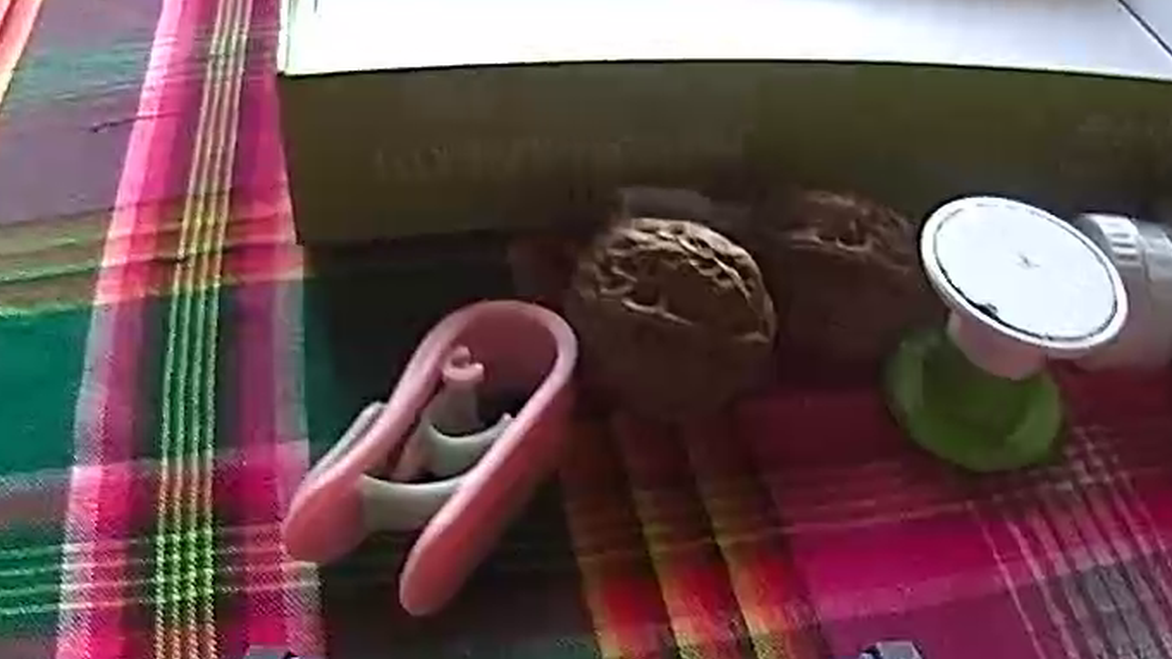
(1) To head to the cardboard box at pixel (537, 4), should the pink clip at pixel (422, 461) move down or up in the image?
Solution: up
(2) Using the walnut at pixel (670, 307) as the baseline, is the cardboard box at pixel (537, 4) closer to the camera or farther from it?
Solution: farther
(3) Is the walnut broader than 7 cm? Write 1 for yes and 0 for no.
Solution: 0
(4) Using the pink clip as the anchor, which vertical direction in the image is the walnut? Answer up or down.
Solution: up
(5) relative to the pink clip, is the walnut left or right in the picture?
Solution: right
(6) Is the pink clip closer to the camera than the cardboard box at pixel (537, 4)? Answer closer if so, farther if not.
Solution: closer
